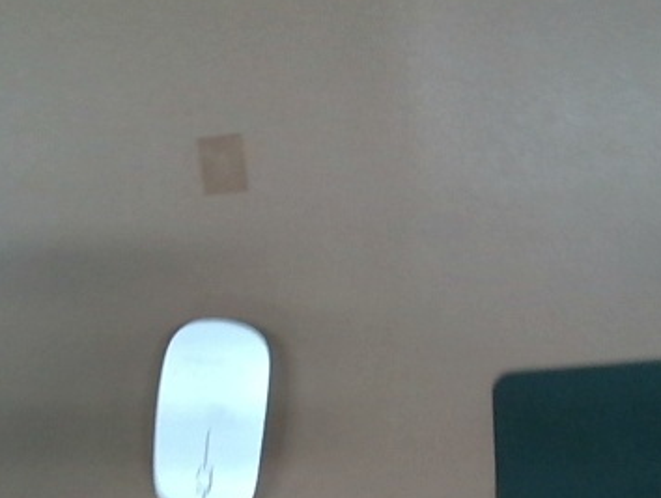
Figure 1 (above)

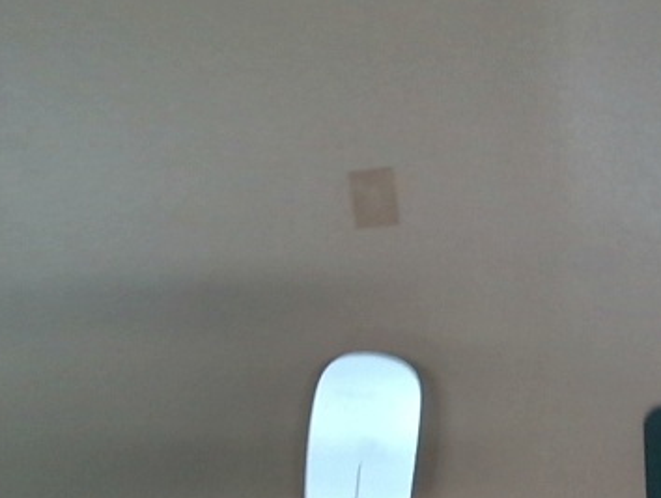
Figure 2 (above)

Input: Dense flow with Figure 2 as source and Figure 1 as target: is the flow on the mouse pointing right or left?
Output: left
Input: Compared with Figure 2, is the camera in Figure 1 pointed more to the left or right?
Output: right
